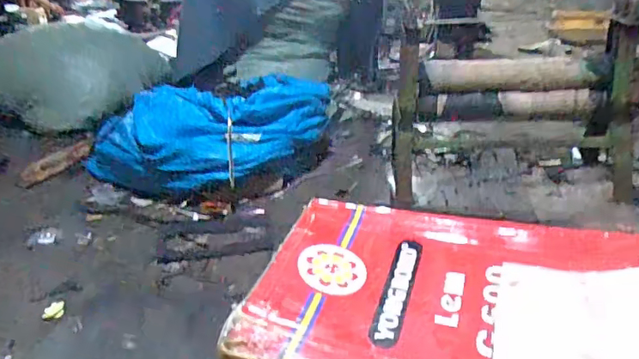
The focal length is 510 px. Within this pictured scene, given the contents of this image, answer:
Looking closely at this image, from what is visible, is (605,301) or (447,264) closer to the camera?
(605,301)

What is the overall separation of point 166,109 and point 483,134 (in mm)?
895

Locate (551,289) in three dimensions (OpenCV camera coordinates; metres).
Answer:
(0.207, 0.098, 0.457)

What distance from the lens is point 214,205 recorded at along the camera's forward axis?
1385mm

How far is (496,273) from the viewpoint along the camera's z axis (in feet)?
1.599

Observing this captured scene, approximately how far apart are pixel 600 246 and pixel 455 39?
7.655ft

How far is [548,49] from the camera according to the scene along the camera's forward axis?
2.181 m

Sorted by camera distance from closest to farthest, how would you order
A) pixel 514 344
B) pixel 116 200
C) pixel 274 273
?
pixel 514 344, pixel 274 273, pixel 116 200

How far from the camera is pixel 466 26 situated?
8.796ft

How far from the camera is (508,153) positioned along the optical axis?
147.7cm

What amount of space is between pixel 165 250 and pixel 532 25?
2.204 m

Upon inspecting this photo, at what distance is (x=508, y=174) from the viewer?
1.484 metres

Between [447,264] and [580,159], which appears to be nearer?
[447,264]

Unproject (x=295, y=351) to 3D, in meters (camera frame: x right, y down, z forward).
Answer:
(-0.020, 0.138, 0.412)

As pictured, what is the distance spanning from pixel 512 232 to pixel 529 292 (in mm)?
82

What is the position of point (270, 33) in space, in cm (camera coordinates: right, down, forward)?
(-16.9, -51.1, 179.1)

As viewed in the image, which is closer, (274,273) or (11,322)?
(274,273)

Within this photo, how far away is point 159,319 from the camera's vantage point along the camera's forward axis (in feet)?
3.740

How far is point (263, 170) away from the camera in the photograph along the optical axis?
144.8cm

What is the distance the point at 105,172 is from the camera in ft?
4.829

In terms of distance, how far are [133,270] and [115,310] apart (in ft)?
0.374

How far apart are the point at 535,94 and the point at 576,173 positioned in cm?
26.8

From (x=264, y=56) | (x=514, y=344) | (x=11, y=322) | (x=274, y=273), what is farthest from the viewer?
(x=264, y=56)
